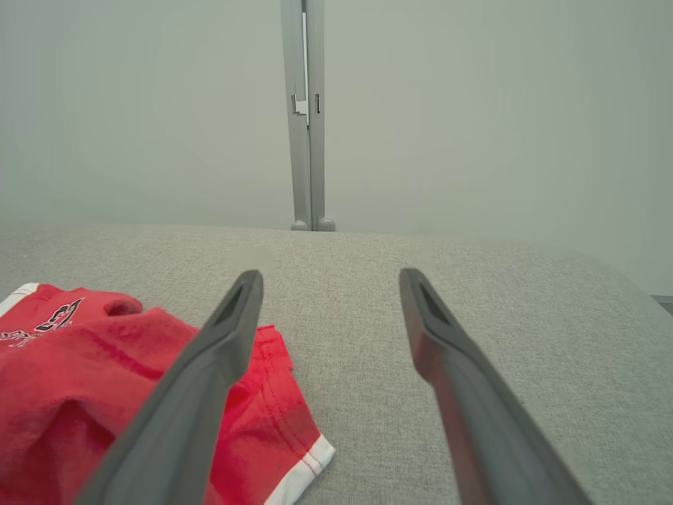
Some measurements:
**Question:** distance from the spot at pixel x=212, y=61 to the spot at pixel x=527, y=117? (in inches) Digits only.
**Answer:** 22.9

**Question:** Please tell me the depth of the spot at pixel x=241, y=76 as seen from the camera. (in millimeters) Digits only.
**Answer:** 623

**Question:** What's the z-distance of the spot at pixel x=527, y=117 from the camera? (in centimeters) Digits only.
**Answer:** 63.1

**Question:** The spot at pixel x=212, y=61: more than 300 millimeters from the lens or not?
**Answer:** yes

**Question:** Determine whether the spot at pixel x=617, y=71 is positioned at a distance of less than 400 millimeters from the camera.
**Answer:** no

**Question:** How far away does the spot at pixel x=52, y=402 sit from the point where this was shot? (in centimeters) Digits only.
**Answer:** 9.2

